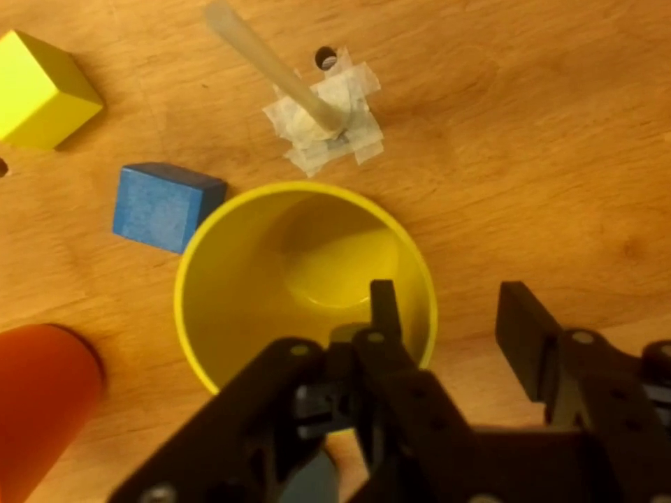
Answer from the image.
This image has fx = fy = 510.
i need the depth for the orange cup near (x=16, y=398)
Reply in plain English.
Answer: The camera is separated from the orange cup near (x=16, y=398) by 19.9 centimeters.
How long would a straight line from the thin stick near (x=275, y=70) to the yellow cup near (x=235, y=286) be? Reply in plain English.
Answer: A string stretched from the thin stick near (x=275, y=70) to the yellow cup near (x=235, y=286) would measure 7.8 centimeters.
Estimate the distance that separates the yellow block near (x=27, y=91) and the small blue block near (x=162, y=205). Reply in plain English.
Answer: The distance of the yellow block near (x=27, y=91) from the small blue block near (x=162, y=205) is about 6.7 centimeters.
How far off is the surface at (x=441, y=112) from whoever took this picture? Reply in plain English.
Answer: Looking through the camera, the surface at (x=441, y=112) is about 21.2 centimeters away.
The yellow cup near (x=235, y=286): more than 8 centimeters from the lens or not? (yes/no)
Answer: yes
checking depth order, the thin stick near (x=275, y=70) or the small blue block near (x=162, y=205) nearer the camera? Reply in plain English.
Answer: For the thin stick near (x=275, y=70) versus the small blue block near (x=162, y=205), closer to the camera is the thin stick.
